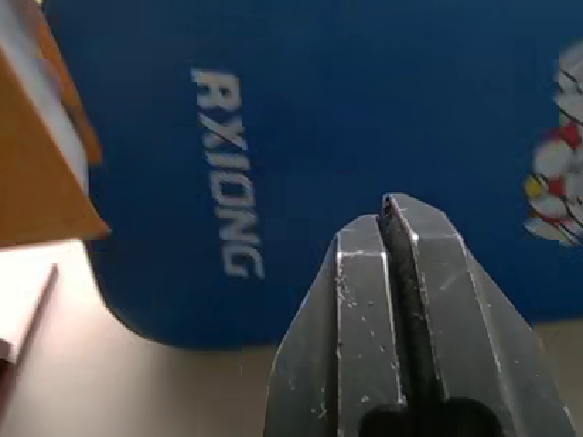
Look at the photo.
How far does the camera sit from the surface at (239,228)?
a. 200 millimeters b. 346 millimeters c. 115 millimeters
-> a.
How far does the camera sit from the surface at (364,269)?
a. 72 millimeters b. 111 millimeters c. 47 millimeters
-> a.
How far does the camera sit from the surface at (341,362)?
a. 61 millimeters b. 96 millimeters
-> a.
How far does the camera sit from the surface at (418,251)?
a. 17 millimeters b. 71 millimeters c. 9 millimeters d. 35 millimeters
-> b.
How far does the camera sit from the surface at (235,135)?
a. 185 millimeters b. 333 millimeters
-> a.
